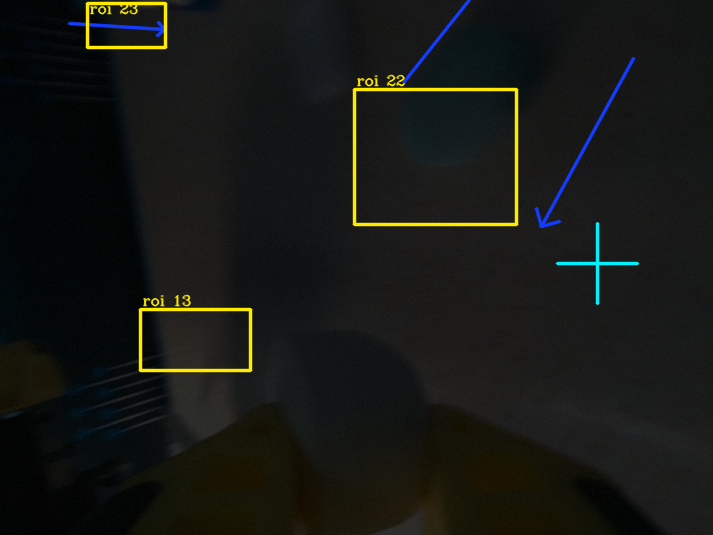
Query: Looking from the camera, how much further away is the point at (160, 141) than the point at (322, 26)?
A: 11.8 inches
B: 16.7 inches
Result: A
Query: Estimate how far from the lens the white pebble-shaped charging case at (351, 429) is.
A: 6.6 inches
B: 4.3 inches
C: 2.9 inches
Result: C
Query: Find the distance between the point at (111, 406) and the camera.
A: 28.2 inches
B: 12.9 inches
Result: A
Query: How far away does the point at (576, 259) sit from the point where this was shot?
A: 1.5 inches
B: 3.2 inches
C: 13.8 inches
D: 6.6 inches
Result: D
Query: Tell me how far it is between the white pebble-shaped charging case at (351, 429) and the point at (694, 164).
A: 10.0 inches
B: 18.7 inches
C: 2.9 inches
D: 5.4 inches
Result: D
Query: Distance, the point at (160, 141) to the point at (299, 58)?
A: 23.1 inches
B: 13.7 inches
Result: B
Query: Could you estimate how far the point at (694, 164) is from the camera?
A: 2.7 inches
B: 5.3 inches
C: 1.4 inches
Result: B
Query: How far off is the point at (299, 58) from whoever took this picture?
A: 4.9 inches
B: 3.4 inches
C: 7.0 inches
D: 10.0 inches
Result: D
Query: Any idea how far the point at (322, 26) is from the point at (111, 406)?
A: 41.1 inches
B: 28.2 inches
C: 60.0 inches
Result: B
